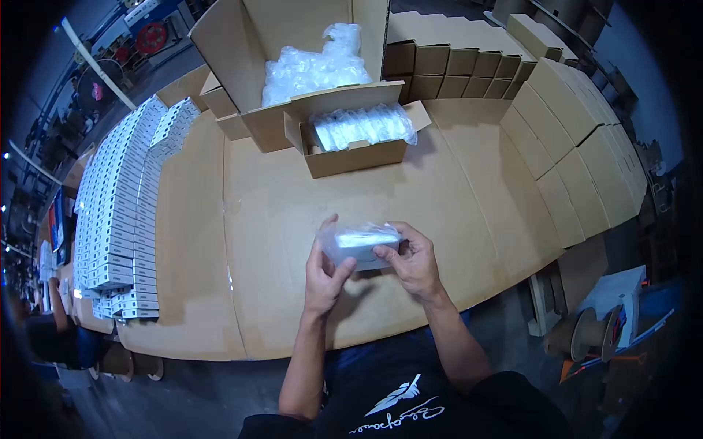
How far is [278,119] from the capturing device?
16.34 inches

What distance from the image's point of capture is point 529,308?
3.302 ft

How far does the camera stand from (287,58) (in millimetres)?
510

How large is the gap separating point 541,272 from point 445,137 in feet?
3.829

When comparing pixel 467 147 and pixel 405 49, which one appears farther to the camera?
pixel 467 147

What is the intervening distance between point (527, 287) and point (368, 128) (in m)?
1.356

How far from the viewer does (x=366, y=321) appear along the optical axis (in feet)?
1.327

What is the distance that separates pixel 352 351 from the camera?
0.442 m

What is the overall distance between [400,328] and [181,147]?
0.811 metres

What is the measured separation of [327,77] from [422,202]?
15.52 inches

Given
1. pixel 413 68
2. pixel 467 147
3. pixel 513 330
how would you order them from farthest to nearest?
pixel 513 330, pixel 467 147, pixel 413 68

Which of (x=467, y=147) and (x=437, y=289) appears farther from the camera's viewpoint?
(x=467, y=147)

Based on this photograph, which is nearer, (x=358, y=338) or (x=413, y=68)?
(x=358, y=338)

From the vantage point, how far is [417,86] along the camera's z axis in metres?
0.511

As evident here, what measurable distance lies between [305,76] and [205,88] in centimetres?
25.2

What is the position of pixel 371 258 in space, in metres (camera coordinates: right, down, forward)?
(0.040, 0.061, 0.353)

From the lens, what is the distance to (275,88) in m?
0.497

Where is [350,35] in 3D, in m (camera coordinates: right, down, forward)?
(0.011, -0.494, 0.454)

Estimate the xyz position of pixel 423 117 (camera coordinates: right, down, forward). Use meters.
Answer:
(0.158, -0.211, 0.411)

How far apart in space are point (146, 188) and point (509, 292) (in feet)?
5.735

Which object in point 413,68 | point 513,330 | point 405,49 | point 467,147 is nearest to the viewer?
point 405,49

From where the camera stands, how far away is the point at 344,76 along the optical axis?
50.6 centimetres

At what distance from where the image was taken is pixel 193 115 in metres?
0.589
